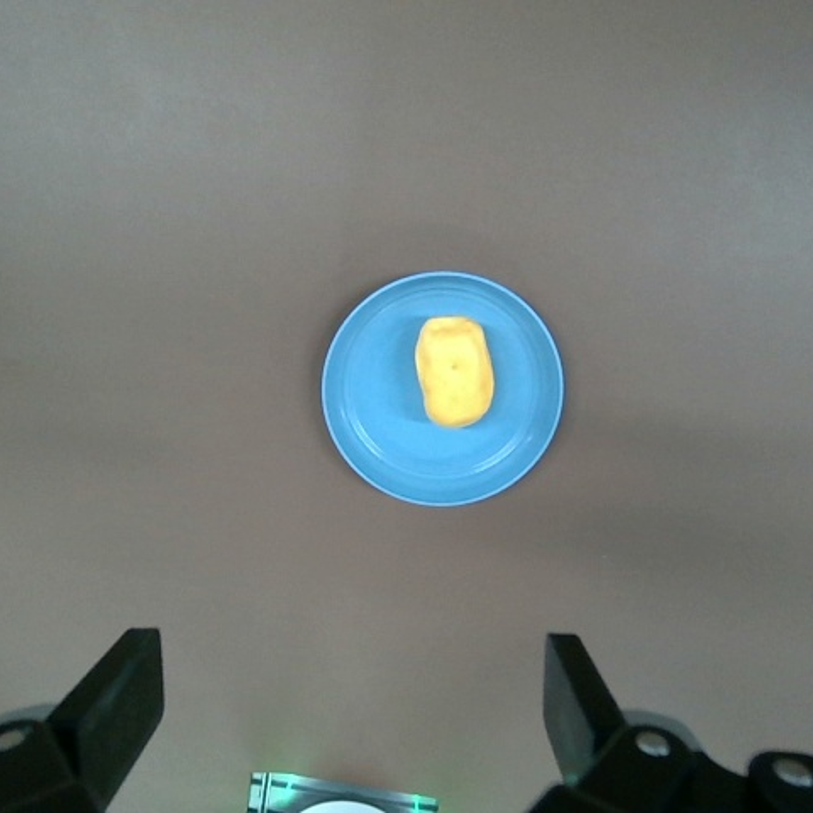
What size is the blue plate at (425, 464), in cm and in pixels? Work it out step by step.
Actual span ~ 19.8 cm
Opposite edges: (322, 388), (563, 388)
Span in pixels = 563 - 322 = 241 px
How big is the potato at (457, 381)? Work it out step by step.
Actual span ~ 8.7 cm
Opposite edges: (444, 316), (466, 426)
Span in pixels = sqrt((466 - 444)**2 + (426 - 316)**2) = 112 px
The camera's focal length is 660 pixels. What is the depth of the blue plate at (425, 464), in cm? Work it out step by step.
Depth = focal length * actual span / span in pixels = 660 * 19.8 / 241 = 54.2 cm
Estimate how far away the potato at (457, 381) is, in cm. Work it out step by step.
Depth = focal length * actual span / span in pixels = 660 * 8.7 / 112 = 51.3 cm
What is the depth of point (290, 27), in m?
0.491
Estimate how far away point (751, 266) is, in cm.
52.7
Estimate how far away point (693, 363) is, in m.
0.549
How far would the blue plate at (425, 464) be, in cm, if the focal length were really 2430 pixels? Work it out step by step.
Depth = focal length * actual span / span in pixels = 2430 * 19.8 / 241 = 199.6 cm
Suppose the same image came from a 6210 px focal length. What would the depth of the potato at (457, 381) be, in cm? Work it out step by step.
Depth = focal length * actual span / span in pixels = 6210 * 8.7 / 112 = 482.4 cm
